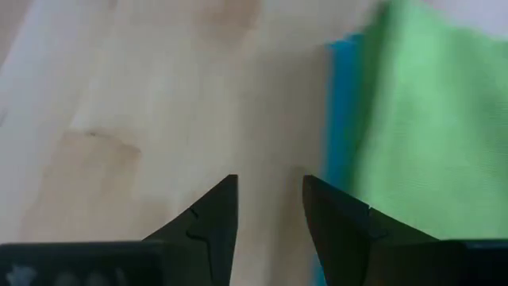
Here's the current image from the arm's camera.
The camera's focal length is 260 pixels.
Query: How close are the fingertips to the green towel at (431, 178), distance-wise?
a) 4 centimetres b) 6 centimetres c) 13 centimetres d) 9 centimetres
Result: d)
